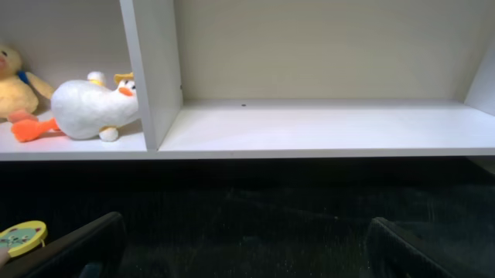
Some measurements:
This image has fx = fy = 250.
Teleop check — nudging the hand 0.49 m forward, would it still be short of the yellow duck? no
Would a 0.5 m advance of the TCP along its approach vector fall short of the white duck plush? no
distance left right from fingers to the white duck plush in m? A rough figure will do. For the white duck plush: 0.19 m left.
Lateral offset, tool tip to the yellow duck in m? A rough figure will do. Just about 0.34 m left.
